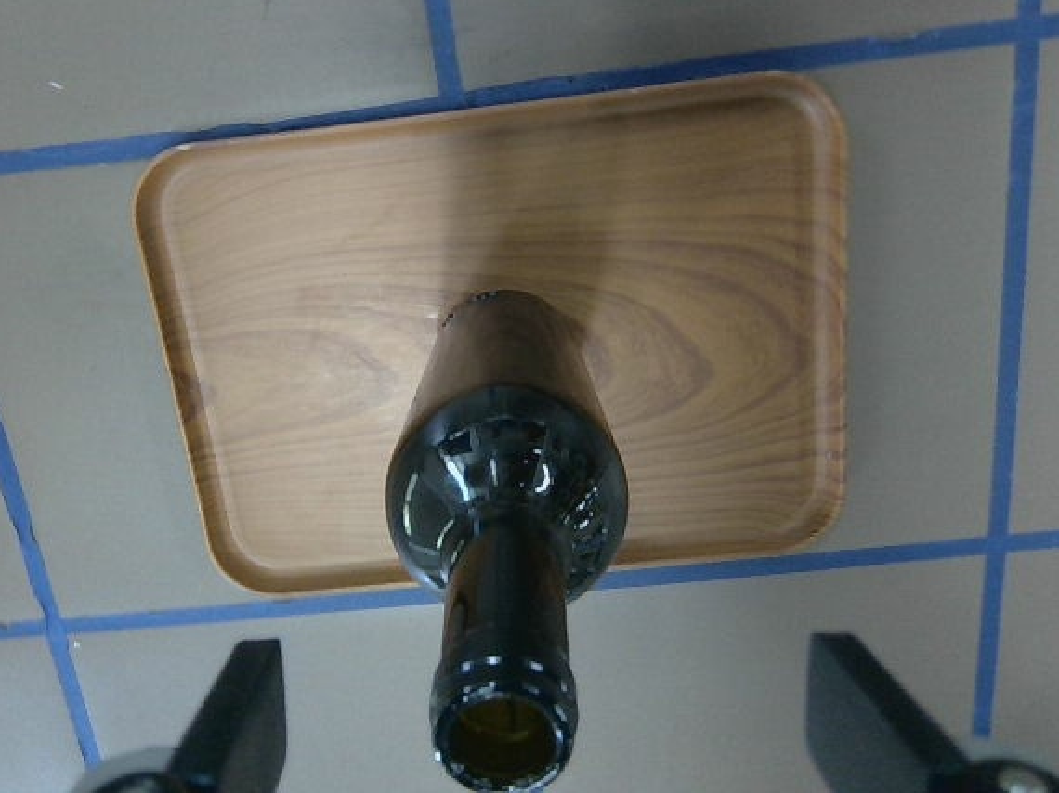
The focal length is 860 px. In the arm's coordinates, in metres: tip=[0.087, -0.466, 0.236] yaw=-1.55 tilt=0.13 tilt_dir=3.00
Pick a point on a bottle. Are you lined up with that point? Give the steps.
Bottle: at (508, 500)
Where the gripper would land: (535, 609)
Offset right in the picture ≈ -0.006 m
Offset up in the picture ≈ 0.003 m
Picture right, in the arm's axes = (cos(yaw), sin(yaw)) = (cos(-1.55), sin(-1.55)) = (0.021, -1.000)
Picture up, in the arm's axes = (-sin(yaw), cos(yaw)) = (1.000, 0.021)
Move = offset right × picture right + offset up × picture up = -0.006 × (0.021, -1.000) + 0.003 × (1.000, 0.021) = (0.003, 0.006) m
New position = tip + move = (0.087, -0.466) + (0.003, 0.006) = (0.090, -0.460) m
Distance to move = √(0.003² + 0.006²) = 0.007 m
Lined up (within 0.02 m)? 0.007 < 0.02, so yes
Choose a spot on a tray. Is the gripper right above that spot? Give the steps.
Tray: at (673, 216)
Where the gripper would land: (535, 609)
Offset right in the picture ≈ 0.071 m
Offset up in the picture ≈ 0.059 m
Picture right, in the arm's axes = (cos(yaw), sin(yaw)) = (cos(-1.55), sin(-1.55)) = (0.021, -1.000)
Picture up, in the arm's axes = (-sin(yaw), cos(yaw)) = (1.000, 0.021)
Move = offset right × picture right + offset up × picture up = 0.071 × (0.021, -1.000) + 0.059 × (1.000, 0.021) = (0.060, -0.070) m
New position = tip + move = (0.087, -0.466) + (0.060, -0.070) = (0.147, -0.536) m
Distance to move = √(0.060² + (-0.070)²) = 0.092 m
Lined up (within 0.02 m)? 0.092 ≥ 0.02, so no
